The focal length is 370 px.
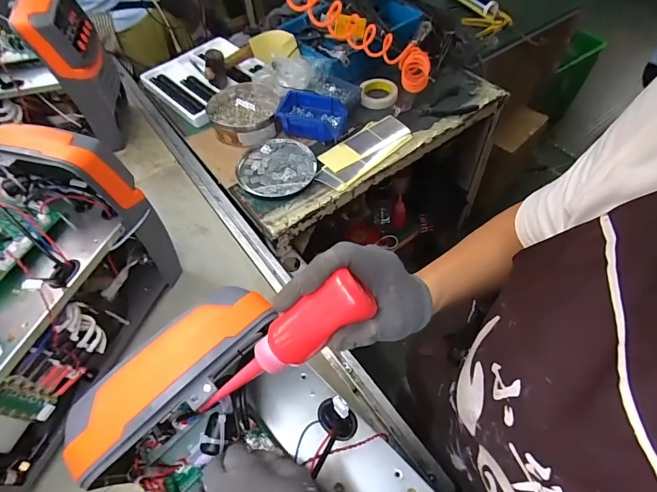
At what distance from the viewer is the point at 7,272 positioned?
20.80 inches

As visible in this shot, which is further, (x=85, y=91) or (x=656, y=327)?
(x=85, y=91)

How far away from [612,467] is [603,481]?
0.034 feet

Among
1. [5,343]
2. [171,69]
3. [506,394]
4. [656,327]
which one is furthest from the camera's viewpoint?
[171,69]

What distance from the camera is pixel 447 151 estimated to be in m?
1.194

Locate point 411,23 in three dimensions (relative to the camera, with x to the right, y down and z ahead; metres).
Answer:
(0.269, -0.719, 1.178)

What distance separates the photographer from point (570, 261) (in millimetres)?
236

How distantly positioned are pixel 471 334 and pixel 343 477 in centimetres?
20.5

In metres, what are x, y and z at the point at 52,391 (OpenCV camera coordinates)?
(-0.412, 0.217, 0.568)

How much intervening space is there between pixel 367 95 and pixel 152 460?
997 mm

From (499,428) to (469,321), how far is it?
200mm

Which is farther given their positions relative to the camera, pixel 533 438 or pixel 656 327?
pixel 533 438

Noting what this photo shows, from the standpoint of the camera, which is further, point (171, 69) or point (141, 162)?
point (171, 69)

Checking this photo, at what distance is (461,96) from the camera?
1.044 m

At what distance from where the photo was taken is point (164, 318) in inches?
28.49

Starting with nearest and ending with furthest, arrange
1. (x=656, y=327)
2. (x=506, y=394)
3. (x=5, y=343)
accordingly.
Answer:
1. (x=656, y=327)
2. (x=506, y=394)
3. (x=5, y=343)

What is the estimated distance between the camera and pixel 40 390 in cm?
55.4

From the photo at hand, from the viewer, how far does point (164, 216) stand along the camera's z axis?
2.878ft

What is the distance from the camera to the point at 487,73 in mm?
1577

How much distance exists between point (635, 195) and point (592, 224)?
30mm

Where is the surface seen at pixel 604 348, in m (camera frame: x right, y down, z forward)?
(0.148, 0.054, 0.191)

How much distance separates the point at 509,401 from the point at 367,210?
3.677 feet

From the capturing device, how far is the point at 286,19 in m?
1.246
